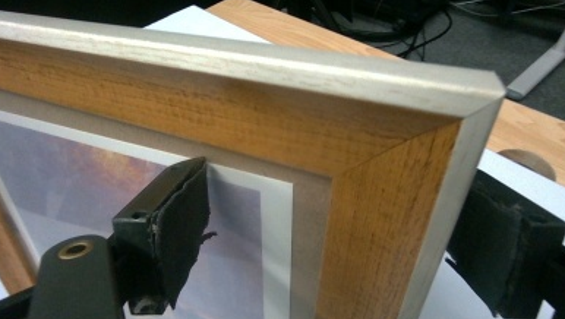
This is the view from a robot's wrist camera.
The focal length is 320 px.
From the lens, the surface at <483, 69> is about 130.4 centimeters away.
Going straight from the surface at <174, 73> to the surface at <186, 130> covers 1.6 centimeters.
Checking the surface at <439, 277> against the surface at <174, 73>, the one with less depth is the surface at <174, 73>.
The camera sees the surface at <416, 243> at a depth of 7.1 centimeters.
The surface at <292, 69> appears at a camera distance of 6.6 centimeters.
